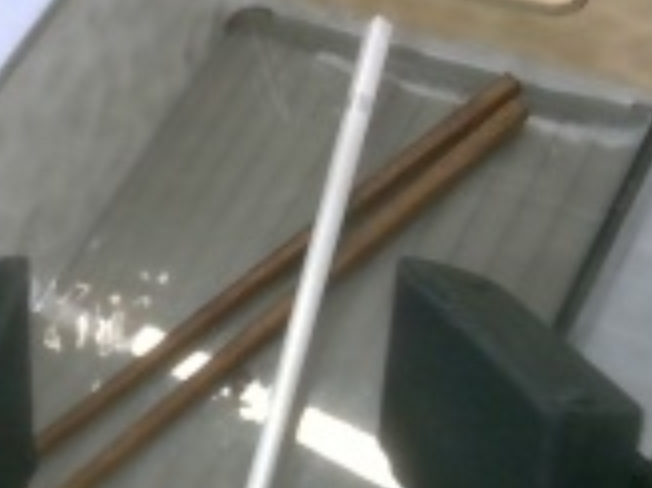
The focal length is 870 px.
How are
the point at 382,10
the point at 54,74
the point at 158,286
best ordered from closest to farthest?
the point at 54,74
the point at 158,286
the point at 382,10

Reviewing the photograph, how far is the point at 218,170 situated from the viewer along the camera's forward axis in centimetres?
29.0

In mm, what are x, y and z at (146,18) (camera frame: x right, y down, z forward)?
(-57, -72, 272)

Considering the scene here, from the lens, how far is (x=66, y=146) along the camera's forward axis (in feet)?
0.848

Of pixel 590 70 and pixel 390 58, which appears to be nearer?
pixel 590 70

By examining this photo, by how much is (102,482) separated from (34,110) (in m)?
0.109

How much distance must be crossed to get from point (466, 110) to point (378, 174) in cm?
3.4

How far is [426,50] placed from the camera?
29.9 cm

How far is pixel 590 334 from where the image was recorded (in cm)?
24.9

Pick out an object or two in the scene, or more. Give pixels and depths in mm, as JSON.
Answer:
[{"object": "white chopstick", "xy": [306, 326], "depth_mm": 244}]

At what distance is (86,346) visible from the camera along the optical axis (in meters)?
0.264

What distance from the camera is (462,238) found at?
26.6 cm

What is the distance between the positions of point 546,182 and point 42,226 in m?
0.151

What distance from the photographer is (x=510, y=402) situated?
0.078m

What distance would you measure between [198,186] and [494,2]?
10.5 cm

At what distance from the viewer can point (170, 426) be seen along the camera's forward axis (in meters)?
0.247

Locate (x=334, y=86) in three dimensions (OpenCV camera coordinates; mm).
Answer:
(1, -53, 299)
